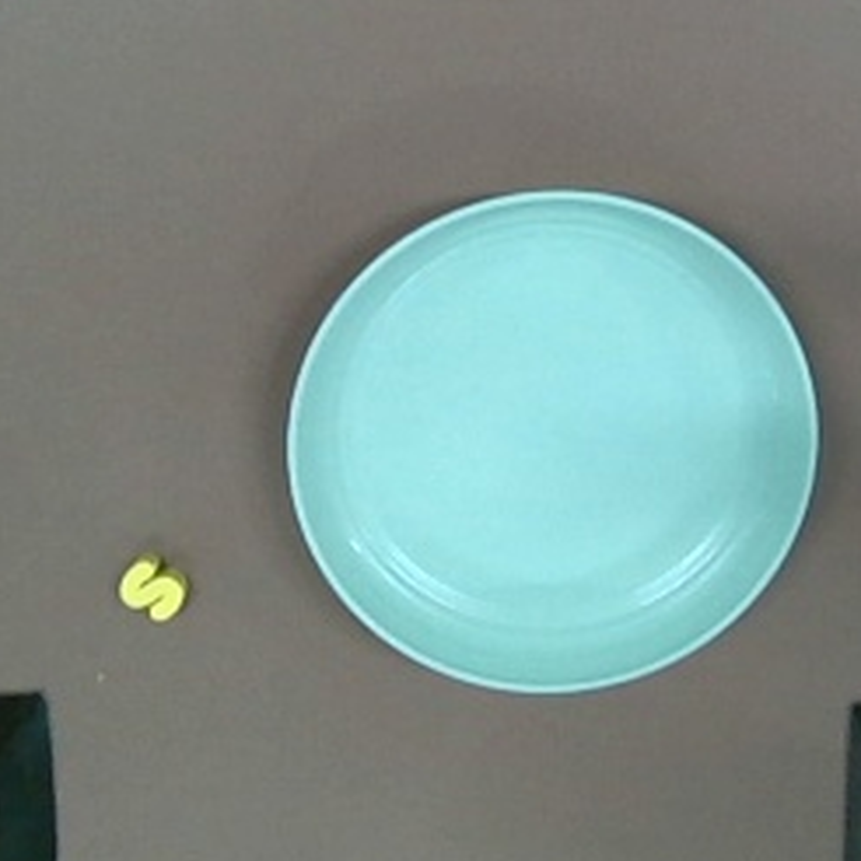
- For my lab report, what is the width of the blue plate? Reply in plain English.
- Maybe 0.199m.
